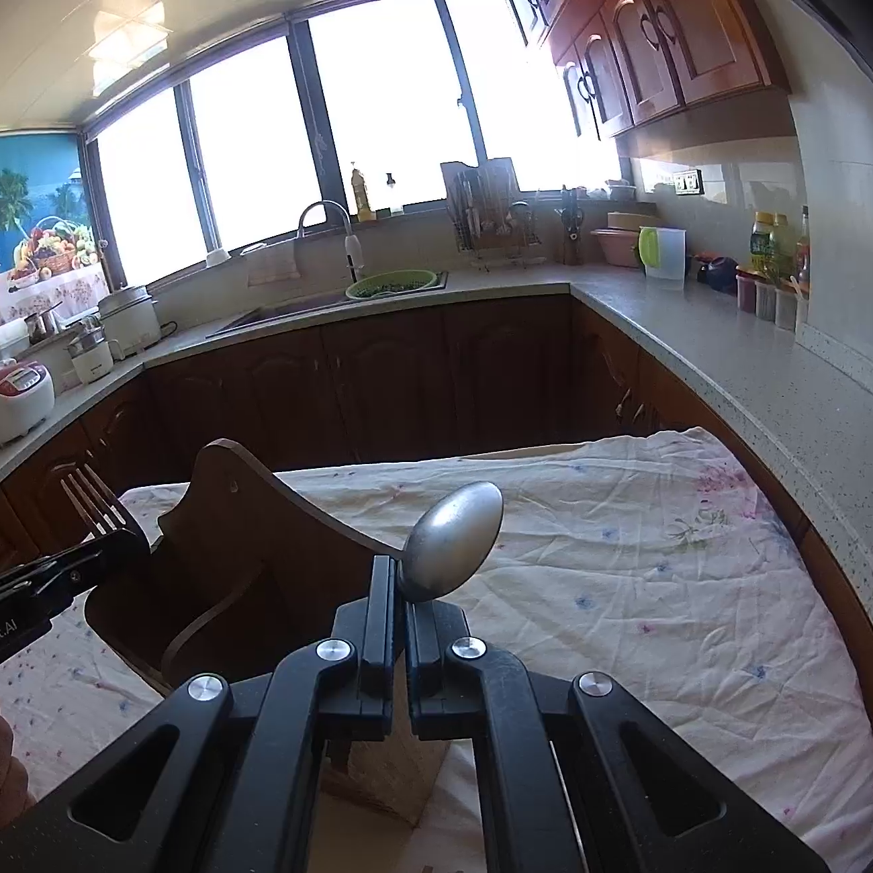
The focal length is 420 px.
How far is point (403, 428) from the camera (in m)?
1.284
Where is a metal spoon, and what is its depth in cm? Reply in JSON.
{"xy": [452, 538], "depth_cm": 10.3}
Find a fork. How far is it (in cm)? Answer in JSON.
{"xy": [101, 510], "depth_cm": 16.2}
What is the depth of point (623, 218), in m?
1.110
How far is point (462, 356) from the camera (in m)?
1.134
